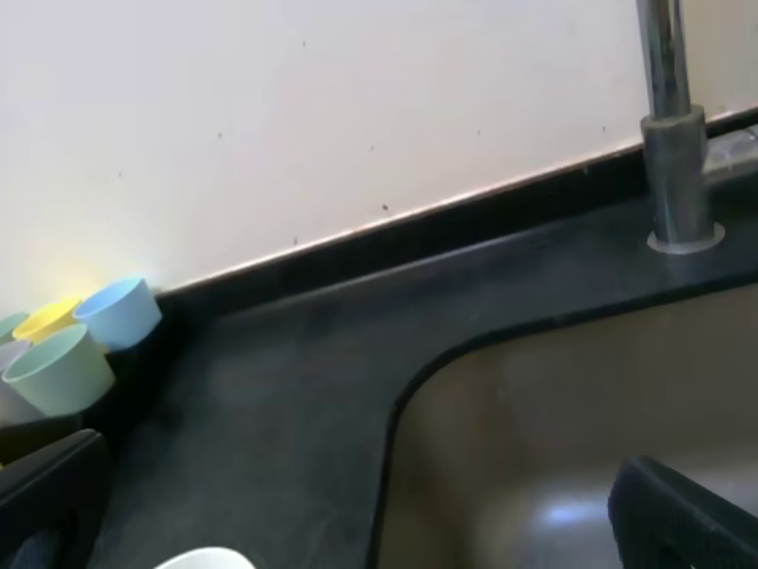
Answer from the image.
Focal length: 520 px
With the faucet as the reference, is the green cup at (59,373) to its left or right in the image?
left

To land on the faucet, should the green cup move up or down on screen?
up

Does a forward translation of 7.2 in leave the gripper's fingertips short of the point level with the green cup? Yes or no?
Yes.

